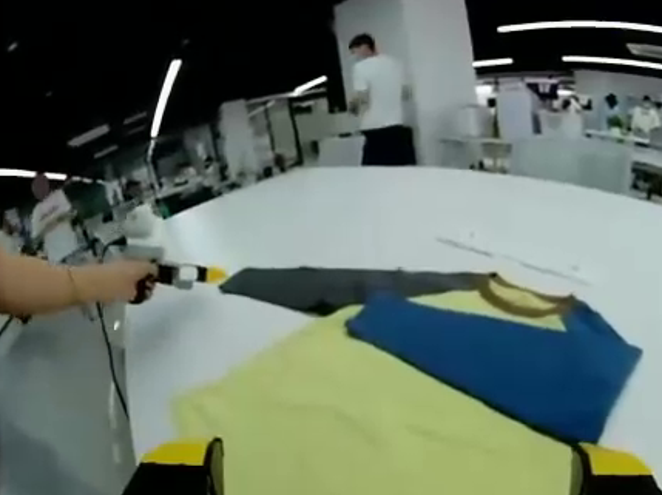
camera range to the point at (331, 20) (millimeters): 3384
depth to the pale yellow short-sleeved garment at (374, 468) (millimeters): 204
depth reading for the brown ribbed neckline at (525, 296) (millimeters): 349
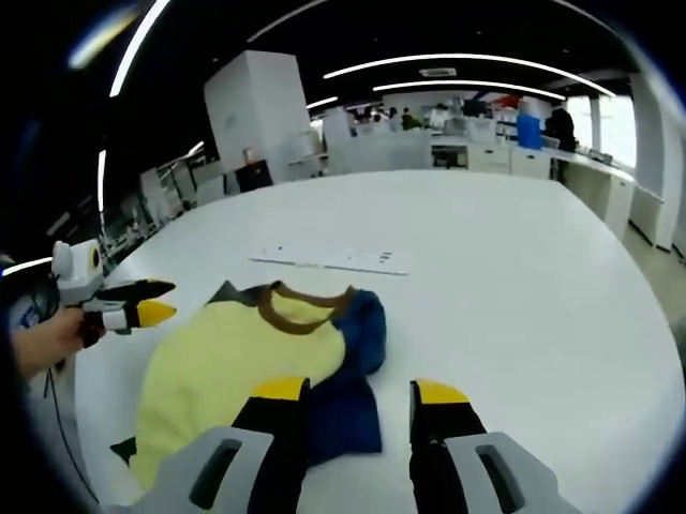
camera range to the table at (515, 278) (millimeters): 219
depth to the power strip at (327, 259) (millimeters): 333
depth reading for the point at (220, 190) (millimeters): 1346
